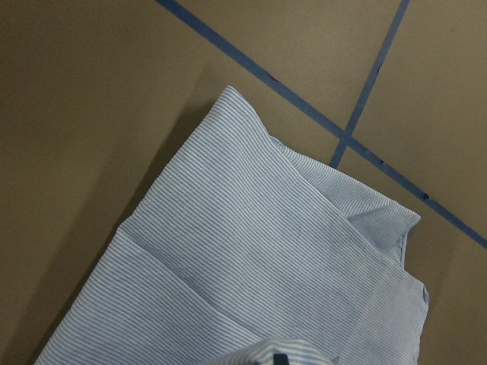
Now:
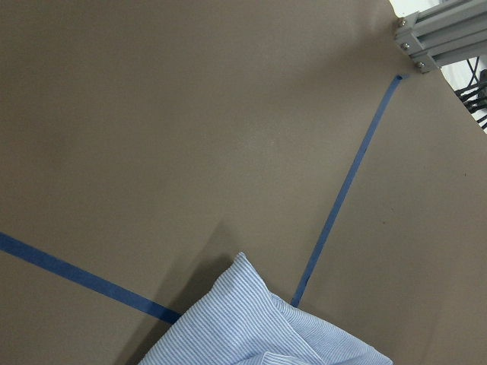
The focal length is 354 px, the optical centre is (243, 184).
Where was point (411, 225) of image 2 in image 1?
[479, 37]
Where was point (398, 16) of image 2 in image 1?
out of view
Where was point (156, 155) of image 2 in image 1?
out of view
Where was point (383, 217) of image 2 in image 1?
[450, 21]
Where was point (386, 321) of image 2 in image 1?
[457, 128]
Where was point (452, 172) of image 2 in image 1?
out of view
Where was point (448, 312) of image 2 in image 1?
out of view
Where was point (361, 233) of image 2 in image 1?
[429, 32]
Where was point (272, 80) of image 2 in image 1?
out of view
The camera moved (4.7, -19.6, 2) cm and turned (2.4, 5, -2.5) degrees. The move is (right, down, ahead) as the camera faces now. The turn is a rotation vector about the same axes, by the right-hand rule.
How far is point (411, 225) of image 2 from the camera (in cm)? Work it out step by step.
Match in image 1: (479, 37)
Lens distortion: small
With the camera's turn undone = (479, 37) rotated by (-2.4, -5, 2.5) degrees = (439, 70)
Disparity in y = 70 - 225 = -155 px
Pixels from centre = 70 - 184 = -114 px
Depth = (focal length * move down - pixels from centre * move ahead) / disparity = (354 * (-19.6) - (-114) * 2) / (-155) = (-6938.4 - (-228)) / (-155) = -6710.4 / (-155) = 43.3 cm
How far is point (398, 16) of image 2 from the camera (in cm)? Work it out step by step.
Match in image 1: out of view, so can't triangulate
Depth by eye: about 41.4 cm
